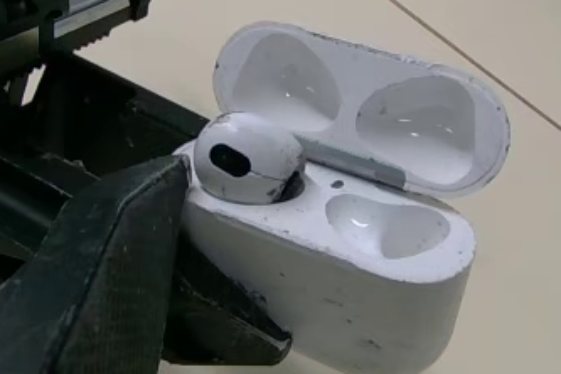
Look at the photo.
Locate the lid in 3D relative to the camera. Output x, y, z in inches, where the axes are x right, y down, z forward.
[0.4, 0.1, 4.3]

